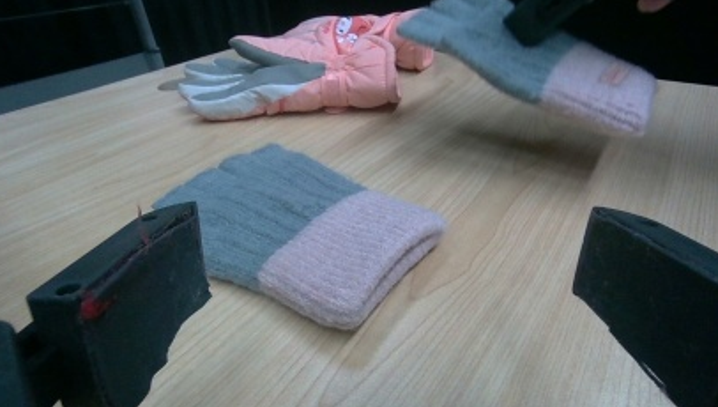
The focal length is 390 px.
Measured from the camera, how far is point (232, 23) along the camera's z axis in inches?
62.14

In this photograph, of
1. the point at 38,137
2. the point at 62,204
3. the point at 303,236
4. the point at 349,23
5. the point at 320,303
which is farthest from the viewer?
the point at 349,23

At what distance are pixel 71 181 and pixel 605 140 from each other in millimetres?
386

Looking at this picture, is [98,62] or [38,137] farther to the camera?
[98,62]

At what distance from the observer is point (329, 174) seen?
23.6cm

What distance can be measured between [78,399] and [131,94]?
45.0 centimetres

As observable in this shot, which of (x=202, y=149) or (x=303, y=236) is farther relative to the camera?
(x=202, y=149)

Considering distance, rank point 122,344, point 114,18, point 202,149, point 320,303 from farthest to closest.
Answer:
point 114,18 > point 202,149 > point 320,303 > point 122,344

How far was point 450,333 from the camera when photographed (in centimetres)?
15.3

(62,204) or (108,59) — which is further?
(108,59)

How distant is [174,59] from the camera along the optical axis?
1.48m

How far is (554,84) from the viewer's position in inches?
8.71

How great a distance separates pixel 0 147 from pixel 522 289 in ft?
1.38

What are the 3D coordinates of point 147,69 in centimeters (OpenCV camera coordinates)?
(-81.4, -51.4, 146.1)

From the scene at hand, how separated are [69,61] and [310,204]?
1563 millimetres

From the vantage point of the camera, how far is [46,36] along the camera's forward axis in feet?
4.08

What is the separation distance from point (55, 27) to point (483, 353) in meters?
1.65

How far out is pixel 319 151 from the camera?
0.29 metres

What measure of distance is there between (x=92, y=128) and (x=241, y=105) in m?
0.15

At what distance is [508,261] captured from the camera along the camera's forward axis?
0.18m

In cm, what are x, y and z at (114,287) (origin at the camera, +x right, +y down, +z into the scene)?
(-4.0, 1.4, 6.2)

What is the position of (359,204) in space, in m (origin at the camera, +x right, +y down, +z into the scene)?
(0.000, 0.000, 0.197)

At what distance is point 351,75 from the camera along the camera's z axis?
1.062 feet
